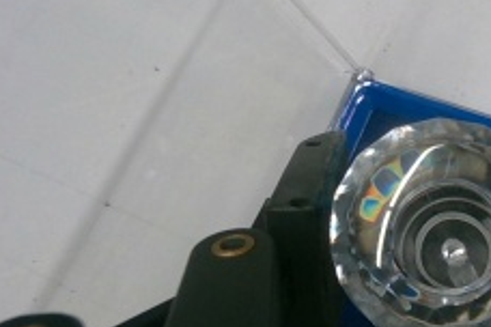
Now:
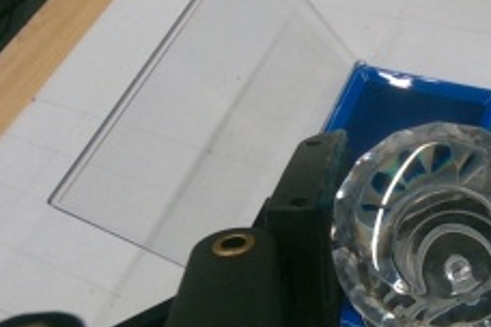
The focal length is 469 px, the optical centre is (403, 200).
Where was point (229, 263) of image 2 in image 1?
on the gripper
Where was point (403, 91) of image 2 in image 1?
hidden
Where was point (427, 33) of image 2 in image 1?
[473, 14]
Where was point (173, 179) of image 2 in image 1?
[47, 250]
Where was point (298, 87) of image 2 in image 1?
[255, 96]
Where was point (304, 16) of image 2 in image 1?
out of view
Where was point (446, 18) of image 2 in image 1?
out of view
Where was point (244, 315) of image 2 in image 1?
on the gripper
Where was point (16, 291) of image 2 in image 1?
out of view
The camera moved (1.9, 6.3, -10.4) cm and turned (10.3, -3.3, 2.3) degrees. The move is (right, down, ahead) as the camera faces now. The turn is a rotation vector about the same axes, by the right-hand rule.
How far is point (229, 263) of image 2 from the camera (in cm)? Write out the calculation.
In image 1: it moves with the camera, so can't triangulate
Estimated depth ≈ 7.2 cm
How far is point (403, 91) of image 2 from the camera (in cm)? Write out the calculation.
In image 1: hidden, so can't triangulate
Estimated depth ≈ 24.5 cm
